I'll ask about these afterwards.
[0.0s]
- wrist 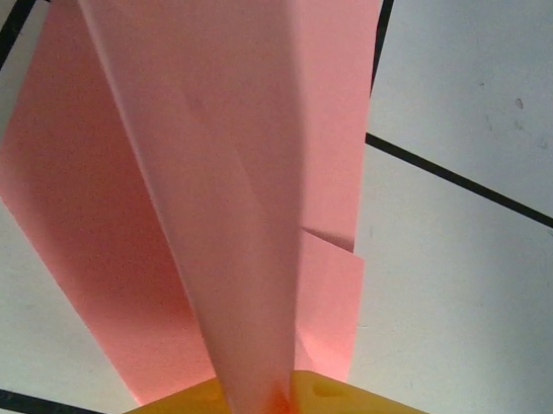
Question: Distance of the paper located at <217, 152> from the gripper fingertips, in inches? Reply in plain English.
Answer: Measured from the fingertips, the paper located at <217, 152> is 2.5 inches away.

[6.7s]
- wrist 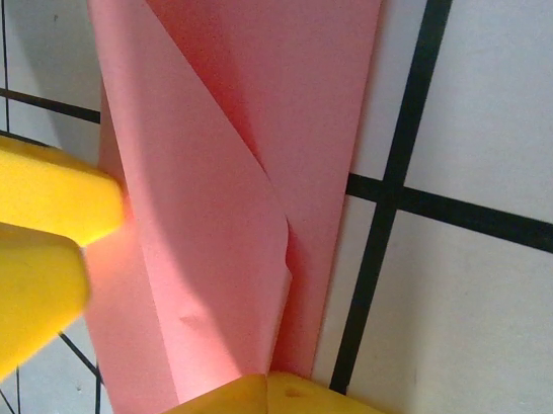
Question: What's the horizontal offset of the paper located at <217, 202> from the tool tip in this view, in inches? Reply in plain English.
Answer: The side offset from the fingertips to the paper located at <217, 202> works out to 0.4 inches to the left.

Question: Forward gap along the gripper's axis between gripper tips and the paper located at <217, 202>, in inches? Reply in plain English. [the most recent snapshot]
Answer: Along the tool axis, the paper located at <217, 202> sits beyond the tool tip by 0.8 inches.

